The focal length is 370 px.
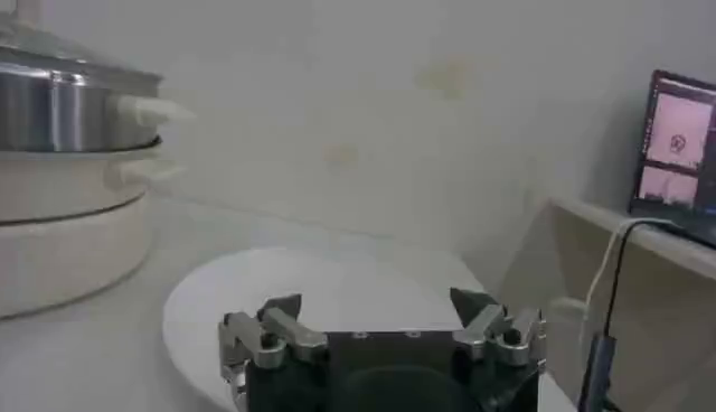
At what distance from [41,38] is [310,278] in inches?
14.13

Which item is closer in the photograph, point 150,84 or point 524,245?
point 150,84

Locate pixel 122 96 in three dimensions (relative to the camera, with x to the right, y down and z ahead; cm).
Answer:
(-21.7, -10.4, 32.8)

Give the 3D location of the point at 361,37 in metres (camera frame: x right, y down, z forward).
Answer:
(0.002, -0.300, 0.628)

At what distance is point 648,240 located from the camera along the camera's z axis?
482 mm

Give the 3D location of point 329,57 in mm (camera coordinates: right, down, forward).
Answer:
(-54, -267, 633)

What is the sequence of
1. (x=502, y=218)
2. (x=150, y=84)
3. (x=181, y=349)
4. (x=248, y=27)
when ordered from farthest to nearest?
(x=502, y=218) > (x=248, y=27) > (x=150, y=84) > (x=181, y=349)

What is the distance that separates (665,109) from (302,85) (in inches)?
25.11

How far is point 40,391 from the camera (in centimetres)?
25.7

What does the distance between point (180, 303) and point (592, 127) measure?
74.8 centimetres

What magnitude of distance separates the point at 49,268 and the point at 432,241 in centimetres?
58.8

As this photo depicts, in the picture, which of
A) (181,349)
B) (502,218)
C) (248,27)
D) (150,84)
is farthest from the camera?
(502,218)

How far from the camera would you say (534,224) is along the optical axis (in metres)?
0.734

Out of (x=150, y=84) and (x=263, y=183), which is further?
(x=263, y=183)

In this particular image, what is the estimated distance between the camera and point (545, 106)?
677 millimetres

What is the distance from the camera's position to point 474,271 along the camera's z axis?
0.753m

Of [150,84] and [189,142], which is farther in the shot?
[189,142]

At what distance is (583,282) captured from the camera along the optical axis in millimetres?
771

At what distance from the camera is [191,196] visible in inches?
26.93

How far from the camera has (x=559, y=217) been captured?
730mm

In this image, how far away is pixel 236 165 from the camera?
2.209 ft

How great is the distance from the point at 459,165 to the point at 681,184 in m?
0.389

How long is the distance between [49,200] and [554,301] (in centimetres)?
84.8
